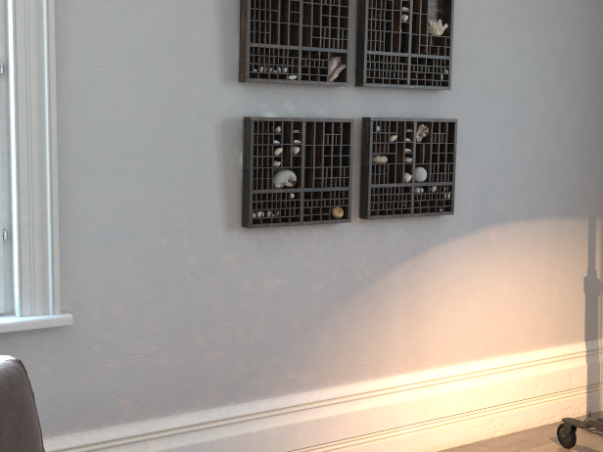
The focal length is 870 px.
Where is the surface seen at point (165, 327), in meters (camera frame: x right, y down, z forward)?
(-0.49, 0.36, 3.14)

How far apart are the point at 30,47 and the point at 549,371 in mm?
2811

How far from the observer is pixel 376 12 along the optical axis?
3.46 metres

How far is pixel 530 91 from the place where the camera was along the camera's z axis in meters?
4.05

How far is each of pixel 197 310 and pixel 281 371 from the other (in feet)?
1.49

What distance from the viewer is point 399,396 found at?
12.2 ft

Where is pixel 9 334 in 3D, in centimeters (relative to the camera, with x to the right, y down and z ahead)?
(-96, 35, 284)

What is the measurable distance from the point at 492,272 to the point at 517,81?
2.91 feet

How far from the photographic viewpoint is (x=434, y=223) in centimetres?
379

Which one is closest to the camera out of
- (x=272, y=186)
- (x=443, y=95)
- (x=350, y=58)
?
(x=272, y=186)

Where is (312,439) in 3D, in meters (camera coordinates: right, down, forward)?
(0.04, 0.85, 3.47)

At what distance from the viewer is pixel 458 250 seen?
12.7 feet

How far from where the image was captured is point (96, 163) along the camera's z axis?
2.95 meters

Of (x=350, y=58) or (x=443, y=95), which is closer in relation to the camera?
(x=350, y=58)

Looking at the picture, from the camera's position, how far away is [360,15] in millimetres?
3452

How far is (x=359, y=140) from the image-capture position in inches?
140

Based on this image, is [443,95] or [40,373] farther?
[443,95]

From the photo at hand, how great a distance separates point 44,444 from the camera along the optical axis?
2.91 meters

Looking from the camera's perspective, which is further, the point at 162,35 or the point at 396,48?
the point at 396,48

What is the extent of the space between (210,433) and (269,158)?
3.43 ft

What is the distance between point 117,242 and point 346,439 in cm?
128

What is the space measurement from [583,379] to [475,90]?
5.12 ft

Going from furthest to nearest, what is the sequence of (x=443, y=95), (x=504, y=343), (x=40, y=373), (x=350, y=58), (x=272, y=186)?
(x=504, y=343), (x=443, y=95), (x=350, y=58), (x=272, y=186), (x=40, y=373)
